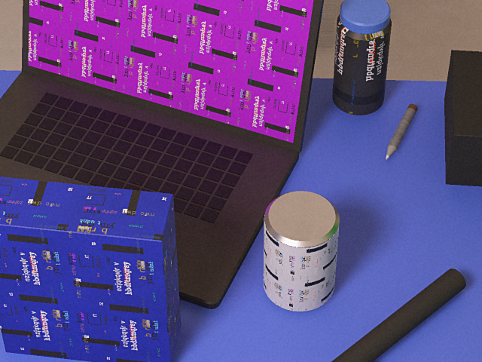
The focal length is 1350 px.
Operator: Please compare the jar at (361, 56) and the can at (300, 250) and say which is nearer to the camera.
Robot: the can
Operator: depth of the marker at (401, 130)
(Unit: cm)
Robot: 154 cm
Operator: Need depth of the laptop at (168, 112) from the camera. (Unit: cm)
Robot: 156 cm
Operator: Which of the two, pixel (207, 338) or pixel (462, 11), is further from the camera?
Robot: pixel (462, 11)
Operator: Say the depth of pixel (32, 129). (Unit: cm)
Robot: 155 cm
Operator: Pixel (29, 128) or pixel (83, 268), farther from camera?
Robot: pixel (29, 128)
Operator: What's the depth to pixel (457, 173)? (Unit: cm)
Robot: 149 cm
